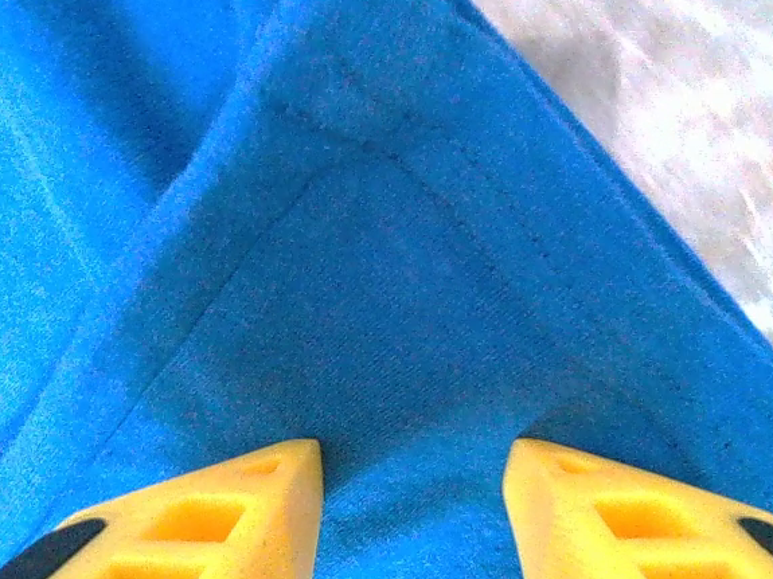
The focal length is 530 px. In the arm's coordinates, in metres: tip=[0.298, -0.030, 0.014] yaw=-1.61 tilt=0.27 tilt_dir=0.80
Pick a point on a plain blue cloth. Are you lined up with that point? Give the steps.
Plain blue cloth: at (293, 206)
Where the gripper would land: (418, 463)
Gap right in the image ≈ -0.020 m
Gap up in the image ≈ 0.046 m
Image right, in the arm's axes = (cos(yaw), sin(yaw)) = (cos(-1.61), sin(-1.61)) = (-0.039, -0.999)
Image up, in the arm's axes = (-sin(yaw), cos(yaw)) = (0.999, -0.039)
Move = gap right · image right + gap up · image up = -0.020 · (-0.039, -0.999) + 0.046 · (0.999, -0.039) = (0.047, 0.018) m
Target = tip + move = (0.298, -0.030) + (0.047, 0.018) = (0.345, -0.012) m
Distance to move = √(0.047² + 0.018²) = 0.050 m
Lined up (within 0.02 m)? 0.050 ≥ 0.02, so no
